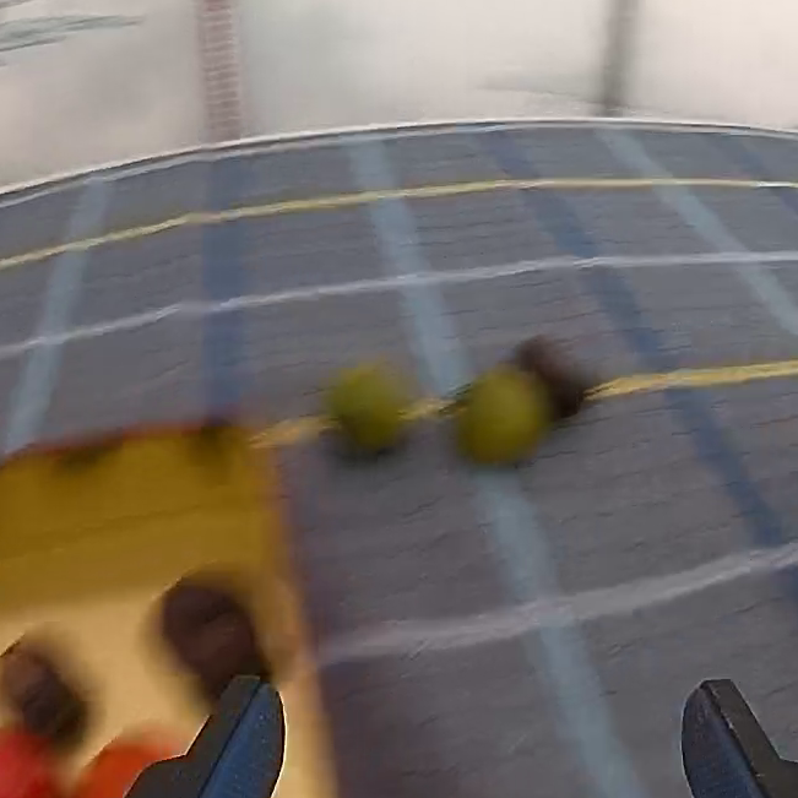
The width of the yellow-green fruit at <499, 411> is 3 centimeters.
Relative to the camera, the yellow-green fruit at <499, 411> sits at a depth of 29 centimeters.
